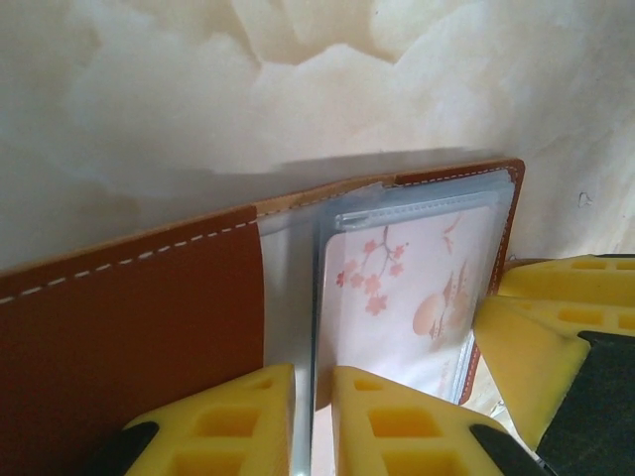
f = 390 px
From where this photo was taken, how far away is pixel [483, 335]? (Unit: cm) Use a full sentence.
Pixel [483, 335] appears at a camera distance of 12.5 cm.

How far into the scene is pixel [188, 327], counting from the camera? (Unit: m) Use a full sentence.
Looking through the camera, pixel [188, 327] is about 0.074 m away.

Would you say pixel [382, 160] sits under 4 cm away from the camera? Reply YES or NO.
NO

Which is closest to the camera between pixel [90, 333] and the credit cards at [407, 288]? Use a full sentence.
Comparing pixel [90, 333] with the credit cards at [407, 288], the nearer to the camera is pixel [90, 333].

